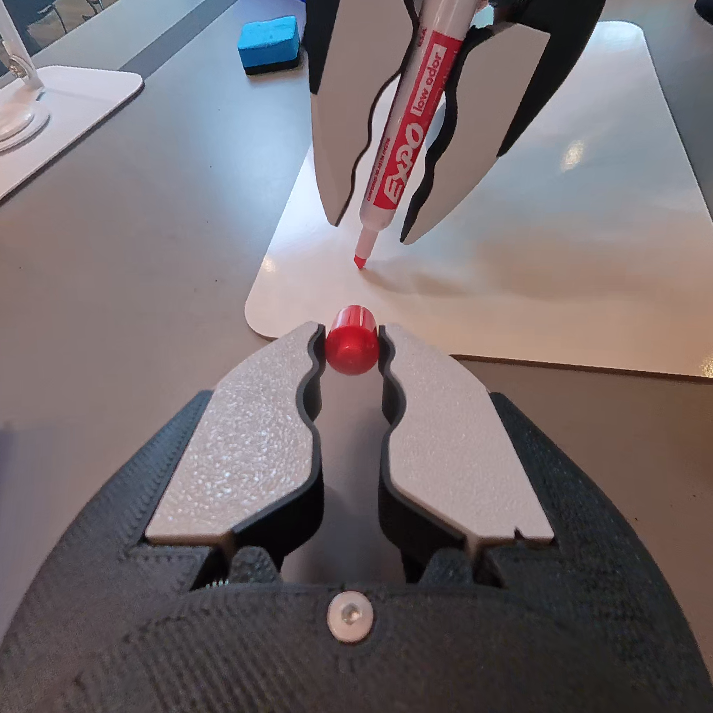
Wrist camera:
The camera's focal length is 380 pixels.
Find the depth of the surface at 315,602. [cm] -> Close to 5.1 cm.
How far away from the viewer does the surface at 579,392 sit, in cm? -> The camera is 16.1 cm from the surface at 579,392.
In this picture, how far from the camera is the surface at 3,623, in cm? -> That's 14.3 cm.
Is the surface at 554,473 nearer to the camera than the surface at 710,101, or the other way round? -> The closer one is the surface at 554,473.
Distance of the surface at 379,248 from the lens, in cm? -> About 21.6 cm from the camera.
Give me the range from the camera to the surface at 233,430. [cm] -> About 8.4 cm from the camera.
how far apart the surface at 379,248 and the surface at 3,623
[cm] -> Around 22.8 cm, point to point.
